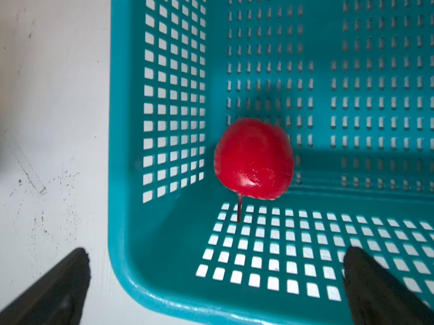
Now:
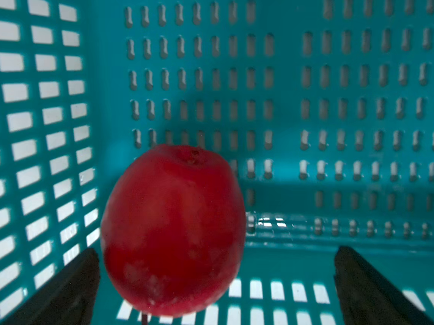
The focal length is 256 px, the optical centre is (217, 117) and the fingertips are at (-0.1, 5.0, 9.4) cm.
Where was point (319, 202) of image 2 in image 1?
[344, 164]
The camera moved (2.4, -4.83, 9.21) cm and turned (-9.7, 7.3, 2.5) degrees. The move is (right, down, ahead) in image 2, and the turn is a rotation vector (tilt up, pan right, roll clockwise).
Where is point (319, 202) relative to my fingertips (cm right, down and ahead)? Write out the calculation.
In image 1: (344, 164)
Lens distortion: small
With the camera's turn undone = (344, 164) rotated by (9.7, -7.3, -2.5) degrees = (305, 114)
Parallax in y = 114 - 202 = -88 px
Pixels from centre = 114 - 117 = -3 px
Depth = (focal length * move down - pixels from centre * move ahead) / parallax = (256 * (-4.83) - (-3) * 9.21) / (-88) = (-1236.48 - (-27.63)) / (-88) = -1208.85 / (-88) = 13.7 cm
Right of the camera ~ 5.5 cm
Down from the camera ~ 4.3 cm
Offset = (right, down, depth) - fingertips = (5.5, 4.3, 13.7) - (-0.1, 5.0, 9.4) = (5.6, -0.7, 4.3) cm
Between the fingers? no
